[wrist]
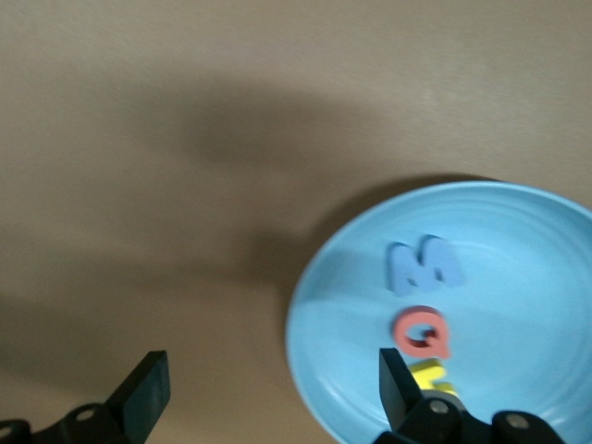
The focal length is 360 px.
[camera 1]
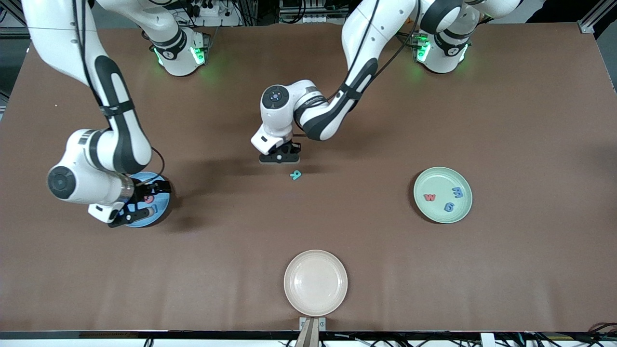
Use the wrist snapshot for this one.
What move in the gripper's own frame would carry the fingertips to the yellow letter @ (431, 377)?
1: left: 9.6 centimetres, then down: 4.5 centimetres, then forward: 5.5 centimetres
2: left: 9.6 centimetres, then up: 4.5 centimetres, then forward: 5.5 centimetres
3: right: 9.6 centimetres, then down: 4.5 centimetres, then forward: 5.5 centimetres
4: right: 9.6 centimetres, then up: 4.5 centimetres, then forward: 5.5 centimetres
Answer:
3
